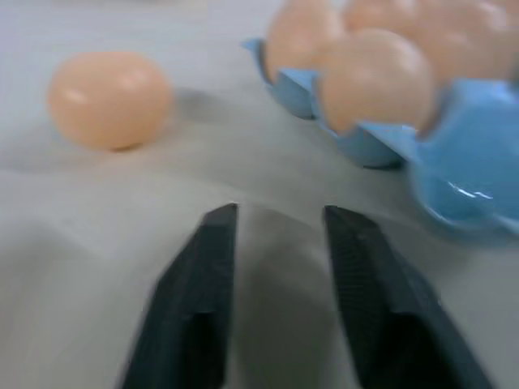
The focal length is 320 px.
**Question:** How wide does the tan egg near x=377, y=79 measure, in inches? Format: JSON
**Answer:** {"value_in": 1.5}

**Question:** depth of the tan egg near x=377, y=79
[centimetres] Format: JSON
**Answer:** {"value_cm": 10.2}

